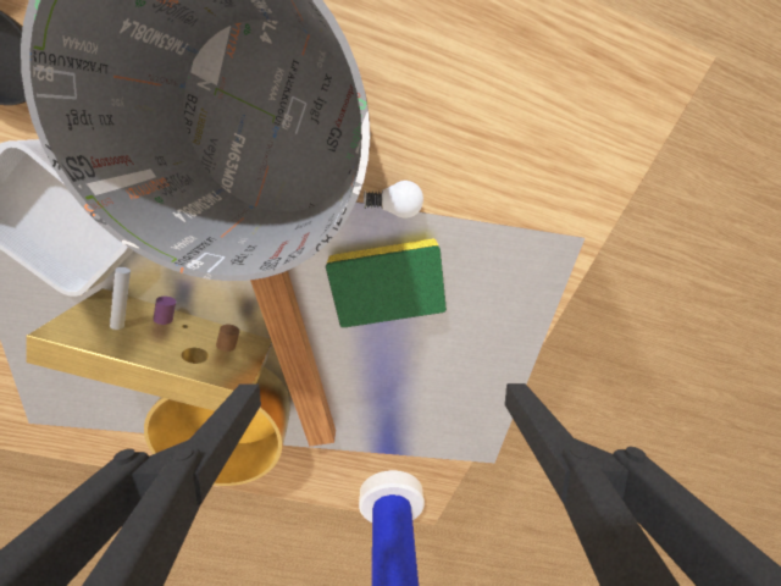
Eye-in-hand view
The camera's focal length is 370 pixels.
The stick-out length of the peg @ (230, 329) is 2.0 cm.
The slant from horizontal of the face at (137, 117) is 88°.
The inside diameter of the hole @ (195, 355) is 2.3 cm.
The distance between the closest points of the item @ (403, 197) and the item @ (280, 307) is 8.9 cm.
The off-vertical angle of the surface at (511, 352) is 90°.
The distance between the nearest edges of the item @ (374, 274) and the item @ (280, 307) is 4.3 cm.
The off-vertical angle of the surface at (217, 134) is 90°.
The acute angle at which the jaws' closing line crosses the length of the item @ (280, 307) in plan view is 80°.
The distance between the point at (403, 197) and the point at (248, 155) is 14.0 cm.
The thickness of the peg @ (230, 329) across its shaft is 1.8 cm.
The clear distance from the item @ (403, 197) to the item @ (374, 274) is 2.9 cm.
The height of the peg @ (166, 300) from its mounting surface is 2.2 cm.
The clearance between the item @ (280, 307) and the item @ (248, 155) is 1.2 cm.
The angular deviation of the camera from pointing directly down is 26°.
